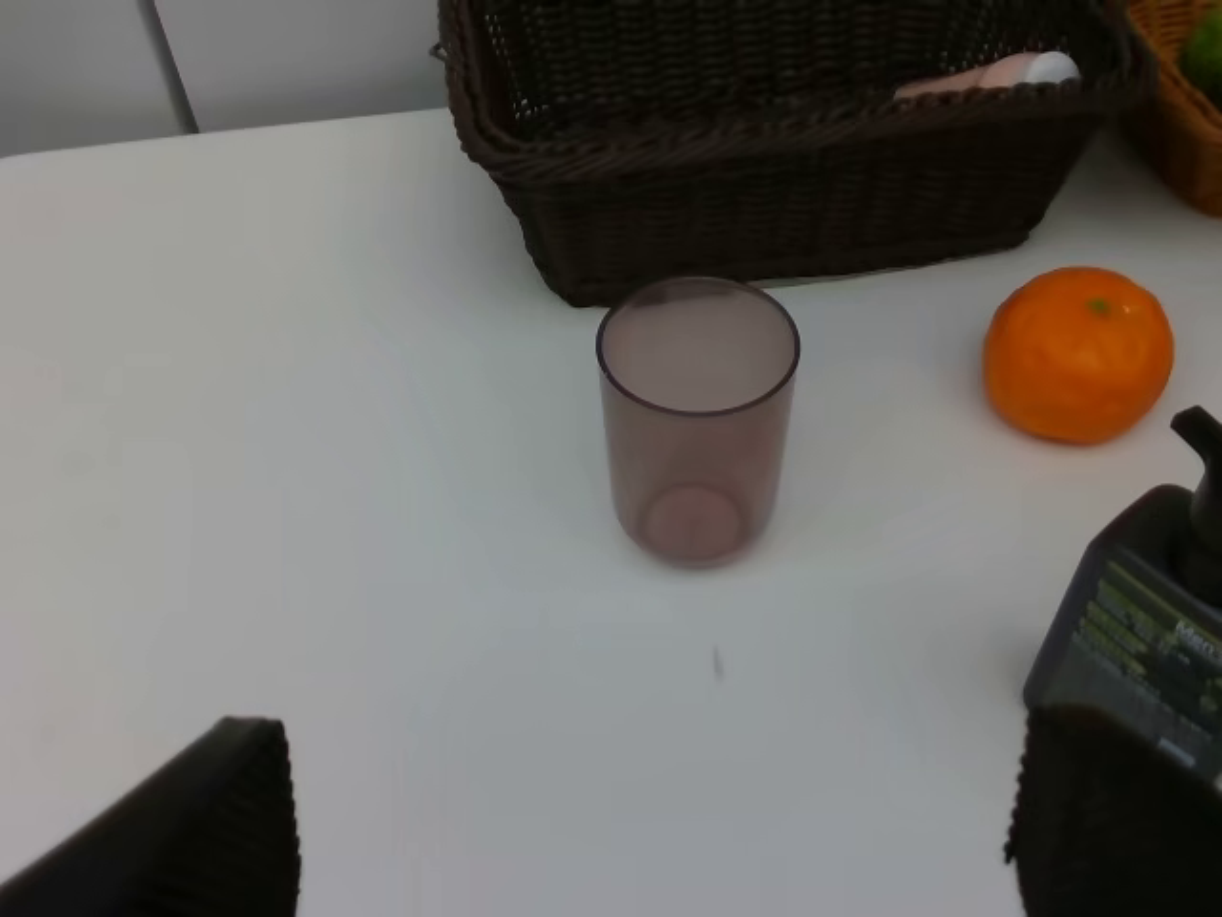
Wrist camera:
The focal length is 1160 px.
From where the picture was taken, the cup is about 37.7 cm away.
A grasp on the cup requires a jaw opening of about 6.4 cm.
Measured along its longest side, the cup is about 11.2 cm.
